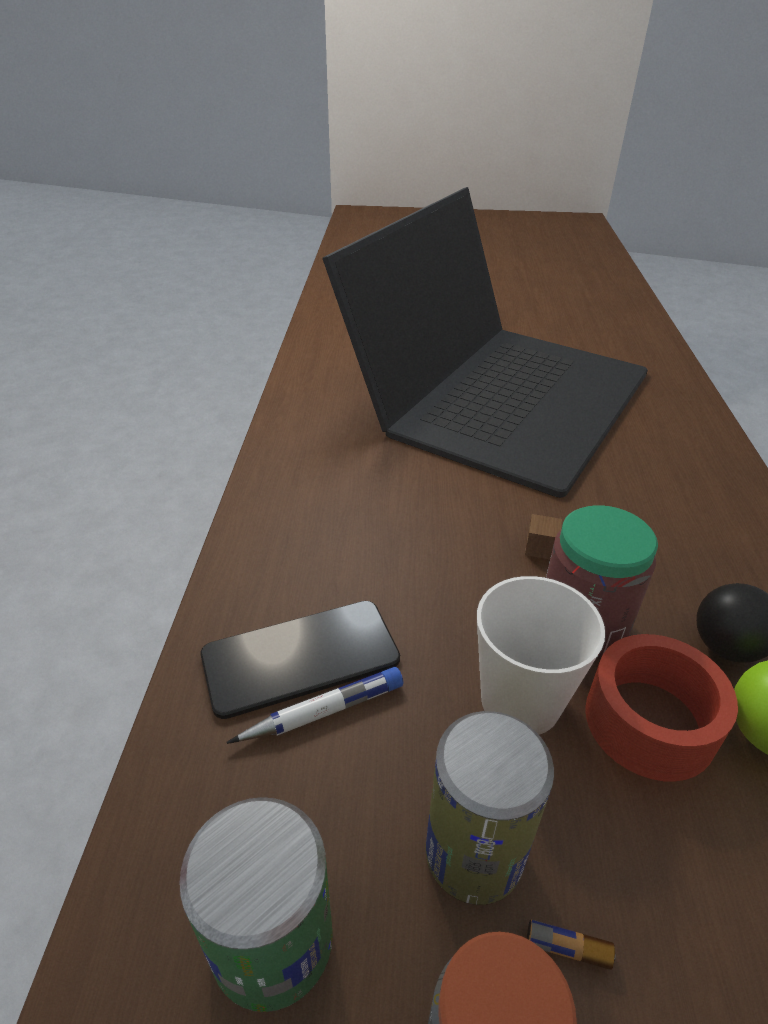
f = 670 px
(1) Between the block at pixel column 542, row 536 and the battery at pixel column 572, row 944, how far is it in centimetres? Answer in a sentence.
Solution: The estimated distance from the block at pixel column 542, row 536 to the battery at pixel column 572, row 944 is 35.3 cm.
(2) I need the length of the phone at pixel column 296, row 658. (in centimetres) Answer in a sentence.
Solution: Measured along its longest side, the phone at pixel column 296, row 658 is about 15.8 cm.
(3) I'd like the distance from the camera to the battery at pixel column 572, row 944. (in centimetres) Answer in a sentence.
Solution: The distance between the camera and the battery at pixel column 572, row 944 comes out to 40.2 cm.
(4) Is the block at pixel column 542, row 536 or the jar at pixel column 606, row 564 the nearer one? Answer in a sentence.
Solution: Looking at the block at pixel column 542, row 536 and the jar at pixel column 606, row 564, what sits nearer the lens is the jar.
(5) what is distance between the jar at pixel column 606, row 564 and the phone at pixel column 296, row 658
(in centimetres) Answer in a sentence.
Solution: The actual distance between the jar at pixel column 606, row 564 and the phone at pixel column 296, row 658 is close to 26.4 cm.
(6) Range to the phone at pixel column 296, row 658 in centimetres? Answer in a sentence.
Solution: The distance between the camera and the phone at pixel column 296, row 658 comes out to 56.9 cm.
